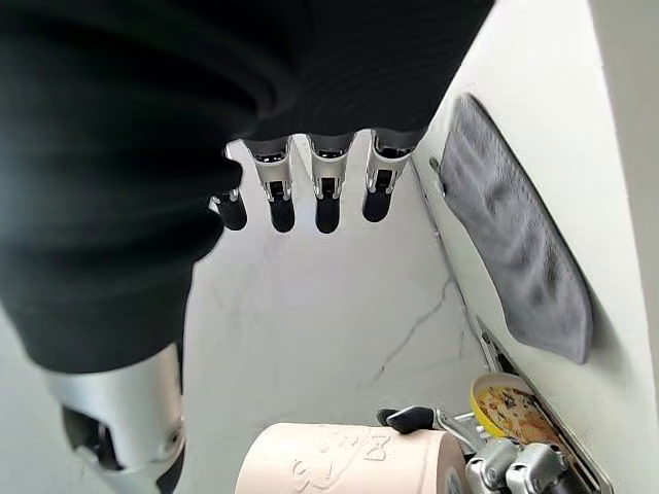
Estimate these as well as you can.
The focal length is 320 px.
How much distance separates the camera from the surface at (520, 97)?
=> 26.8cm
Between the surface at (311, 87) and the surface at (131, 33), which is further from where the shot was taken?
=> The surface at (311, 87)
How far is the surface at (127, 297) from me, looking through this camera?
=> 6.1cm
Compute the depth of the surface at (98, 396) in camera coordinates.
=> 8.3cm
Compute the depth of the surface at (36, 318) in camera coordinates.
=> 6.0cm
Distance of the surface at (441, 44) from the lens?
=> 7.0cm
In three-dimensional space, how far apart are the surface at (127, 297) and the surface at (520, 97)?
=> 32.4cm
